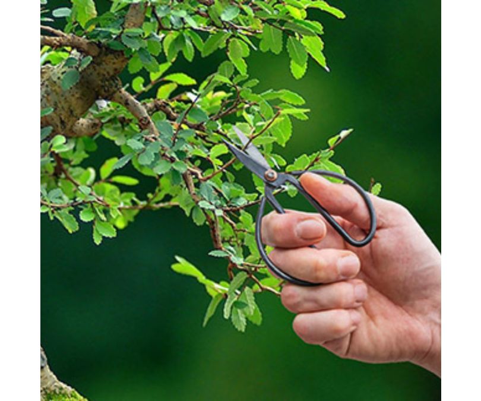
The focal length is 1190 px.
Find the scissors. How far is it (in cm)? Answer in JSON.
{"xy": [291, 178], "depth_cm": 70.0}
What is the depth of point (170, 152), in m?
0.700
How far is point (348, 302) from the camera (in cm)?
69.3
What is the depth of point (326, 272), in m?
0.682
